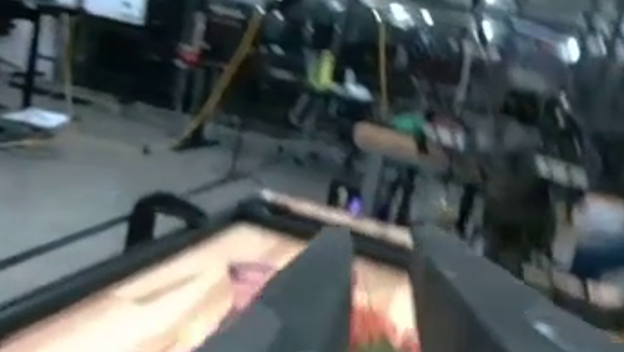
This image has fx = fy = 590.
(1) From where this photo was taken, how far away is the surface at [387, 205]? A rough figure will do. Spell it out.
Solution: Two hundred eighty-four centimetres.
(2) From where this photo was taken, how far away is the surface at [89, 231]? A rough figure will do. Spell it out.
Solution: Two hundred ninety-five centimetres.
(3) From where this photo was taken, how far away is the surface at [289, 35]? A rough figure will do. Spell it out.
Solution: Four hundred eighty-eight centimetres.
(4) From where this photo was taken, how far away is the surface at [156, 314]? A rough figure will do. Spell it out.
Solution: Fifty-four centimetres.
